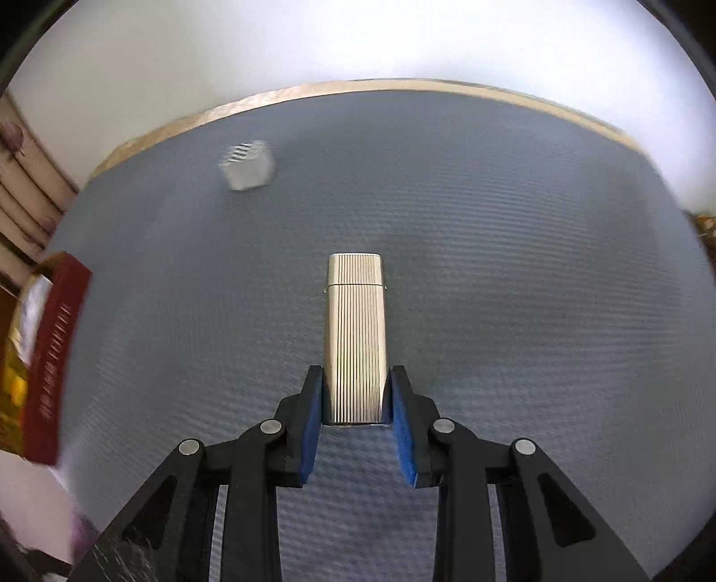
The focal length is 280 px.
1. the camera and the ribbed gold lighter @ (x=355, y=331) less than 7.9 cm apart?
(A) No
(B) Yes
(A) No
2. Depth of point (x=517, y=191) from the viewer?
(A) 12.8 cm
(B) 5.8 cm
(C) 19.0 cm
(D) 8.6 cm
(C) 19.0 cm
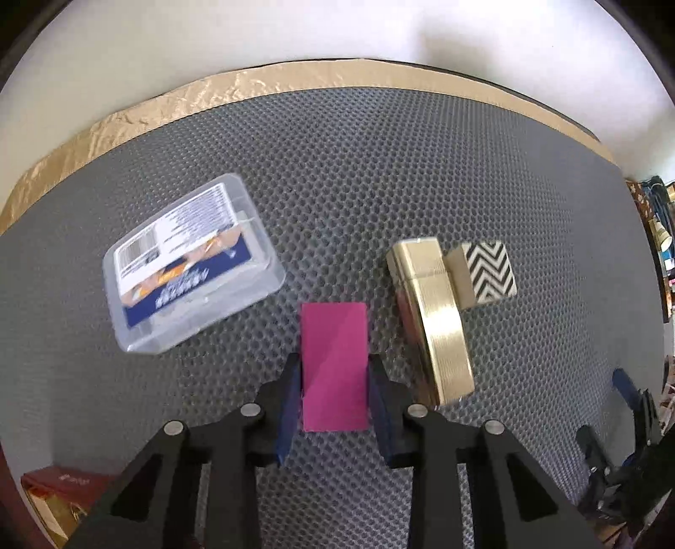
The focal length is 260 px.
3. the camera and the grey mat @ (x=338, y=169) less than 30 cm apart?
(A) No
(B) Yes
(B) Yes
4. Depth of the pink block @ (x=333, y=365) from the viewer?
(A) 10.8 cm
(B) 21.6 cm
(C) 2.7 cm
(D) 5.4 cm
(A) 10.8 cm
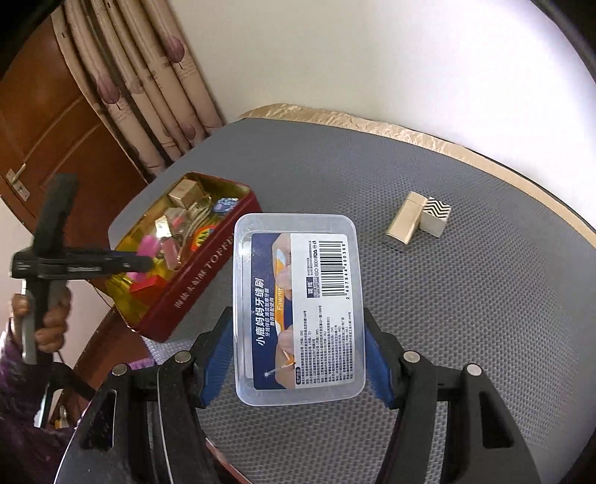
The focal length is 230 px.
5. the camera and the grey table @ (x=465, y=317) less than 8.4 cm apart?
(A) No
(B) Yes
(A) No
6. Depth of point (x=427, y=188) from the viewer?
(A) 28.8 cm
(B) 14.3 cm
(A) 28.8 cm
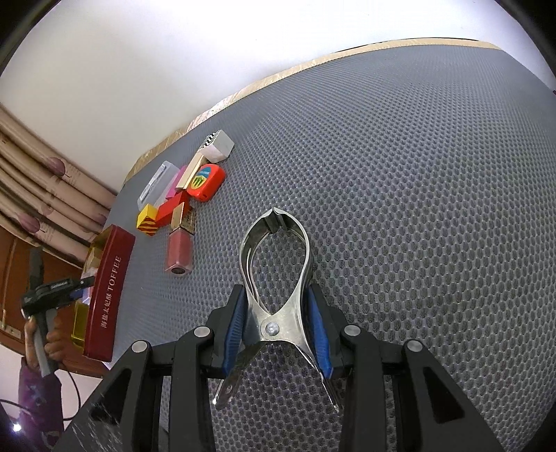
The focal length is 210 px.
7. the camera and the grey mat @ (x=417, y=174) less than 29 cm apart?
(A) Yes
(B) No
(A) Yes
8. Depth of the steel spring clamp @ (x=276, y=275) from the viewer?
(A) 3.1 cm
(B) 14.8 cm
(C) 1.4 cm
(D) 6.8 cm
(B) 14.8 cm
